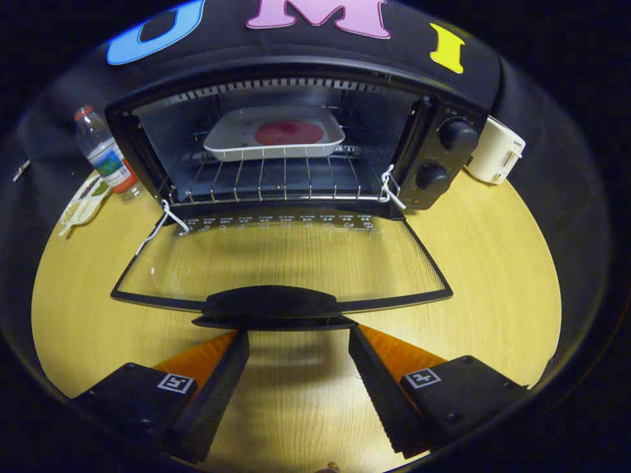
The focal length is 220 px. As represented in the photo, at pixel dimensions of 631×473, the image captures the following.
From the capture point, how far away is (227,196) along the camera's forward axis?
0.705ft

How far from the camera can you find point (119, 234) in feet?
0.669

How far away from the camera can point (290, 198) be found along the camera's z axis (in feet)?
0.739

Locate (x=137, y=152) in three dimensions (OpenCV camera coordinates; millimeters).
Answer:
(-156, -91, 129)

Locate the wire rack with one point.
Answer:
(279, 180)

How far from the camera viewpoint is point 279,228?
230 millimetres

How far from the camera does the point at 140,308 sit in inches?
6.61

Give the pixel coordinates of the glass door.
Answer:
(279, 263)

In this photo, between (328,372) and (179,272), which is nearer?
(328,372)

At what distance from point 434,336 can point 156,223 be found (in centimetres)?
35.5

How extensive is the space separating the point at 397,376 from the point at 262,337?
0.132 meters

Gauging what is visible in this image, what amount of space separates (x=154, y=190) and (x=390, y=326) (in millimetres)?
291

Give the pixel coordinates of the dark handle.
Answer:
[271, 304]

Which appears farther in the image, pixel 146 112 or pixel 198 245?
pixel 198 245

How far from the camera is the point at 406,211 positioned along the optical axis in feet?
0.890

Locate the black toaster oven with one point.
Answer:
(293, 144)

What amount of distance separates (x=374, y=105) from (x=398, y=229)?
181mm

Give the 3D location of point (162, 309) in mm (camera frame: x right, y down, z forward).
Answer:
(-162, 88, 173)

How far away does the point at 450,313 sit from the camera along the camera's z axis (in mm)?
197

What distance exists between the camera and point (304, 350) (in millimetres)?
166

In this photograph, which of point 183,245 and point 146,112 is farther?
point 183,245

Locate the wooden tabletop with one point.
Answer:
(496, 276)
